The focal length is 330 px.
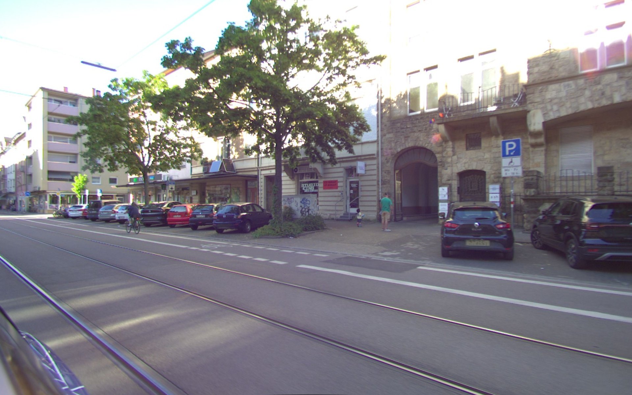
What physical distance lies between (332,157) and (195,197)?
19.1m

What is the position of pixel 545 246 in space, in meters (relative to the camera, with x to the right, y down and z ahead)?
(6.84, 1.43, 9.59)

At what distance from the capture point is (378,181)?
19054 mm

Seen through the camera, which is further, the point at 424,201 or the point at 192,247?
the point at 424,201

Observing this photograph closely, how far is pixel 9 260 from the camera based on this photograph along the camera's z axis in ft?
29.0

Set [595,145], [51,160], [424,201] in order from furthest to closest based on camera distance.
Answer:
1. [51,160]
2. [424,201]
3. [595,145]

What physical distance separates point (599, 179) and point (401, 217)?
9411 mm

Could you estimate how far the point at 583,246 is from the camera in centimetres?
691

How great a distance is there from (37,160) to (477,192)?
194ft

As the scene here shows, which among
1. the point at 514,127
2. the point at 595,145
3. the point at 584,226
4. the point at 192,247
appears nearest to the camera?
the point at 584,226

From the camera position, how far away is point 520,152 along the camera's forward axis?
11.2m

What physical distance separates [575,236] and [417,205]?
15.1 m

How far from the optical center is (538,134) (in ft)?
43.7

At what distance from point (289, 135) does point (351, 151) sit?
5.82m

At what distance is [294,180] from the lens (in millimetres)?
23522

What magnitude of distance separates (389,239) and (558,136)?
8.36m

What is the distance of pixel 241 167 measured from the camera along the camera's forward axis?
27.7 metres

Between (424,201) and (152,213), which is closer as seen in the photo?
(152,213)

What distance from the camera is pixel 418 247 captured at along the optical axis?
35.0 ft

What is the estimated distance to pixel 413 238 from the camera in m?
12.5

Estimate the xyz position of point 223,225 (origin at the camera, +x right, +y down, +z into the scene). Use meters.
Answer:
(-4.11, 1.35, 15.48)

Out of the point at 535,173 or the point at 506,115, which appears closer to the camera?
the point at 535,173

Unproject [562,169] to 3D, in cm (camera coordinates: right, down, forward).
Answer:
(1049, -108, 1370)
